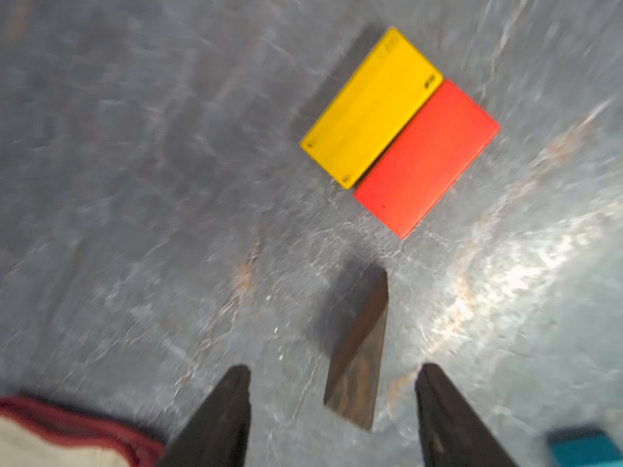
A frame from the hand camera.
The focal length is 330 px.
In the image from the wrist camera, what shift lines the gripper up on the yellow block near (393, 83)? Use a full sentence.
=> For the TCP to aim directly at the yellow block near (393, 83), the required in-plane correction is 2.7 cm right and 6.6 cm up.
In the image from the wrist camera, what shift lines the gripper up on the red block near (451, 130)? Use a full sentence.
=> For the TCP to aim directly at the red block near (451, 130), the required in-plane correction is 5.1 cm right and 5.0 cm up.
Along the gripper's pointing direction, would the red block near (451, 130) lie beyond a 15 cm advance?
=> no
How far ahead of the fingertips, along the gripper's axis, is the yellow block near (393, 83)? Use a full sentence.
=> The forward offset of the yellow block near (393, 83) from the gripper's fingertips along the tool axis is 7.8 cm.
